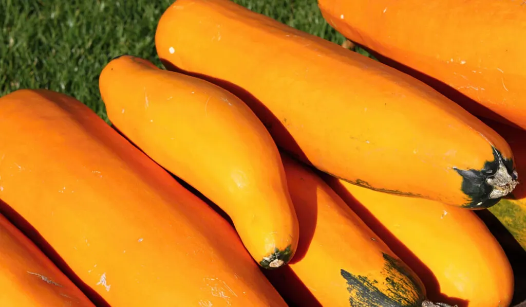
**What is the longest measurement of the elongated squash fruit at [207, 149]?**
28.0 centimetres, roughly.

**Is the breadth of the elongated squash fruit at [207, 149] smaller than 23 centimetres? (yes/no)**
Yes.

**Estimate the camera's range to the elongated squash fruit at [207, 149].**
I'd say 88.5 centimetres.

